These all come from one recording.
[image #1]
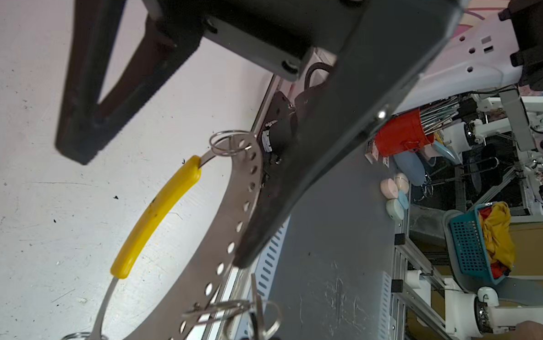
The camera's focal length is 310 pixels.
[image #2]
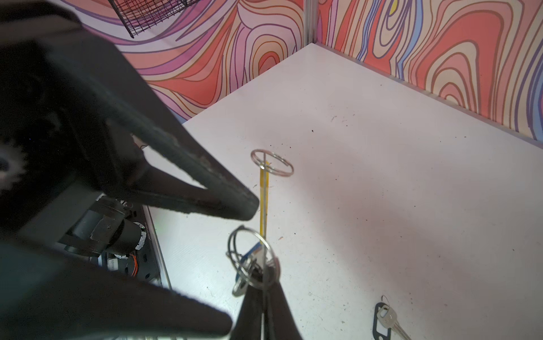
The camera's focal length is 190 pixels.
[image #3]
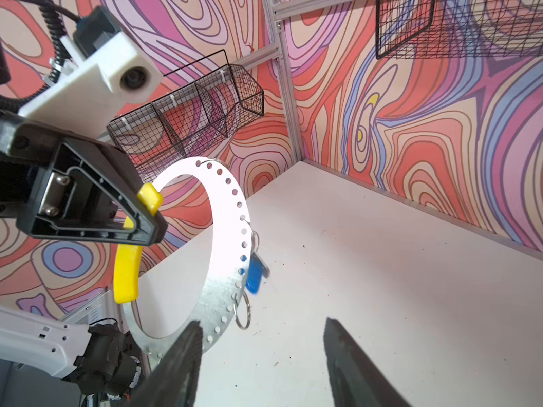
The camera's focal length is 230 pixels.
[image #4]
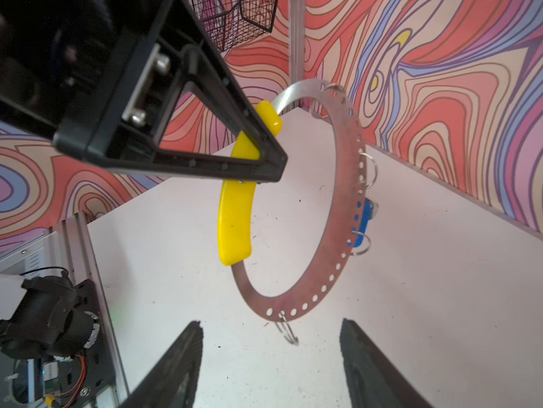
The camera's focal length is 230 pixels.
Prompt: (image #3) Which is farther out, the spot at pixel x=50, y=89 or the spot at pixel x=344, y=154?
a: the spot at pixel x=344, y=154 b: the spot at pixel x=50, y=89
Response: a

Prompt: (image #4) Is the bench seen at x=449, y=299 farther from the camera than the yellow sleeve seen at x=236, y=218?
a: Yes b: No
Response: a

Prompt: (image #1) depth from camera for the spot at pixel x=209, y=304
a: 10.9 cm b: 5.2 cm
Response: a

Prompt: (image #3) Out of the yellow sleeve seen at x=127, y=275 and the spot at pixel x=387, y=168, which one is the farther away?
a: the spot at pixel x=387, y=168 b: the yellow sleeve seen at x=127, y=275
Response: a

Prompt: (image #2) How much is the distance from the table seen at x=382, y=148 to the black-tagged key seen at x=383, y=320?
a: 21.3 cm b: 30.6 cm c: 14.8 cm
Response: b

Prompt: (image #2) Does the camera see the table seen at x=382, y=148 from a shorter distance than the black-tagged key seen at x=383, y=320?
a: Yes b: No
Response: b

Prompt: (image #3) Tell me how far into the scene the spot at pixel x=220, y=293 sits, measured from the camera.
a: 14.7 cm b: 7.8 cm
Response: a

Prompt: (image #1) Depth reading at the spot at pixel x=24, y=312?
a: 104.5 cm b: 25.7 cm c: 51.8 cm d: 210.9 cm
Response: b

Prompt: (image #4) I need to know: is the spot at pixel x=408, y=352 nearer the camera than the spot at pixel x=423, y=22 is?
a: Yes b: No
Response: a

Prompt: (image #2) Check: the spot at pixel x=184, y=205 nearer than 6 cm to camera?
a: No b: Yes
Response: a

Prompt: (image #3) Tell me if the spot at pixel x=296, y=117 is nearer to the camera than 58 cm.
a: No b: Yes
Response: a

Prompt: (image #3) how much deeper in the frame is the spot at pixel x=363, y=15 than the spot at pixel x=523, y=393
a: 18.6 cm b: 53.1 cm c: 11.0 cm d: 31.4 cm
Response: a

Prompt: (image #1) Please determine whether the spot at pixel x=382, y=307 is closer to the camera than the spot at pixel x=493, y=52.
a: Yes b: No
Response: b

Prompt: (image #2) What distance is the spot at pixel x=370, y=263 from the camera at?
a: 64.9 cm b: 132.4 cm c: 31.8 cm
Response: c

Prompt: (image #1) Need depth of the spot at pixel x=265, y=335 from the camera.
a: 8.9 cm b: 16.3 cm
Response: a

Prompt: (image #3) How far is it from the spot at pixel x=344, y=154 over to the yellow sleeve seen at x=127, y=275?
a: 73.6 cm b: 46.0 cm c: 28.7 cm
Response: a

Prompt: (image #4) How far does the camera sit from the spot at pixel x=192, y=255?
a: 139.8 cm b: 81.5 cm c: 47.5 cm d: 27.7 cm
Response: c

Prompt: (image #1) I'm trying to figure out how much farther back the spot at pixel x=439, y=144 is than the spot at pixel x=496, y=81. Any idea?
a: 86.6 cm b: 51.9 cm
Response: b

